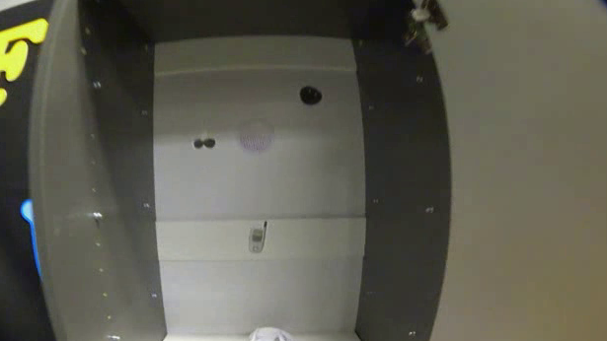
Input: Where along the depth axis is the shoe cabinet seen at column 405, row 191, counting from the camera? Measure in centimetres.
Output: About 38.2 cm.
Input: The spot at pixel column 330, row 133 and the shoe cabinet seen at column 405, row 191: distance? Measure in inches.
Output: About 8.0 in.
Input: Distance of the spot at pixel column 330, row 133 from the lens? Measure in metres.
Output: About 0.544 m.
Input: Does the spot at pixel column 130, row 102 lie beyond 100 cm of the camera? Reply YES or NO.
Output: NO.
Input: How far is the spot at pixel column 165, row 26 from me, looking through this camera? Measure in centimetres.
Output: About 44.0 cm.
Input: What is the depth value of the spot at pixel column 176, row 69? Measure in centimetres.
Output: About 51.3 cm.
